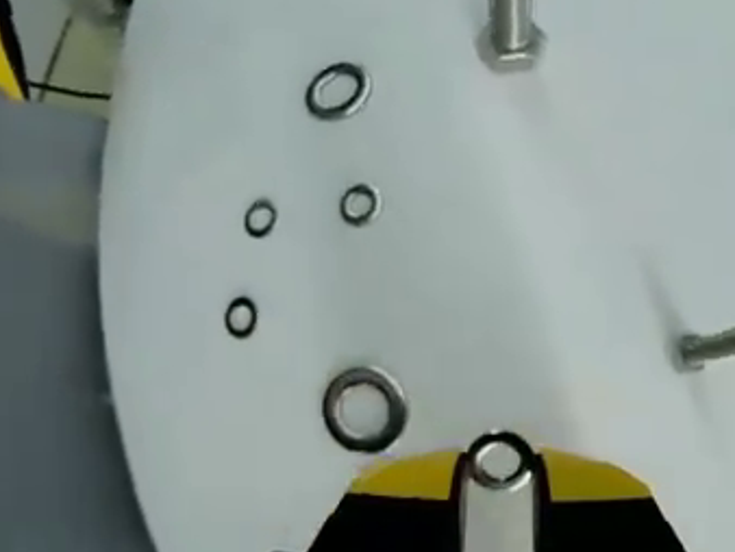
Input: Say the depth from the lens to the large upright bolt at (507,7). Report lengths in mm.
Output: 166
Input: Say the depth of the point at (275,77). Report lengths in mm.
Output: 240
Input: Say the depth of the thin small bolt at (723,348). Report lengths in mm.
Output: 109
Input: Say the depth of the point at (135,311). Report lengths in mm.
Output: 230
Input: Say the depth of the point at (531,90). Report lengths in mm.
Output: 193
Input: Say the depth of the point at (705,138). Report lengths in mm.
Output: 163
